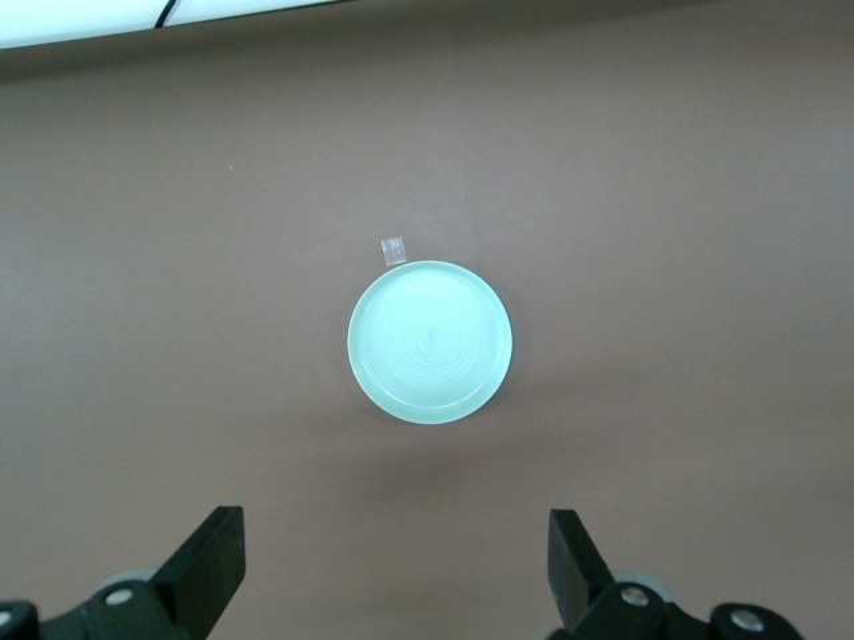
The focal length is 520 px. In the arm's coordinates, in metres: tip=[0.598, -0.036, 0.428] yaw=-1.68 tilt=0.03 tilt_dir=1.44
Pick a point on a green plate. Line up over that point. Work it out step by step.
Green plate: pixel (429, 336)
Where the gripper would land: (435, 347)
Error right in the picture ≈ -0.007 m
Error up in the picture ≈ 0.012 m
Picture right, in the arm's axes = (cos(yaw), sin(yaw)) = (cos(-1.68), sin(-1.68)) = (-0.109, -0.994)
Picture up, in the arm's axes = (-sin(yaw), cos(yaw)) = (0.994, -0.109)
Move = error right × picture right + error up × picture up = -0.007 × (-0.109, -0.994) + 0.012 × (0.994, -0.109) = (0.013, 0.006) m
Target = tip + move = (0.598, -0.036) + (0.013, 0.006) = (0.611, -0.030) m
Length of the move = √(0.013² + 0.006²) = 0.014 m
Lined up before the move (within 0.02 m)? 0.014 < 0.02, so yes
